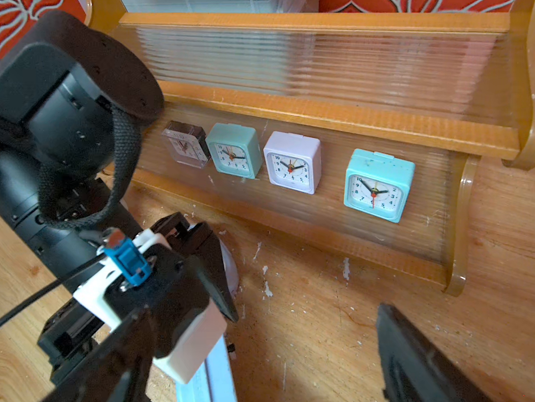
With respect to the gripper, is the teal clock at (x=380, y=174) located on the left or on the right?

right

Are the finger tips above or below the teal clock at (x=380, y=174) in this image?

below

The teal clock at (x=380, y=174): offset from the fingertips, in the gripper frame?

right: 11.2 cm / down: 4.1 cm / forward: 17.5 cm

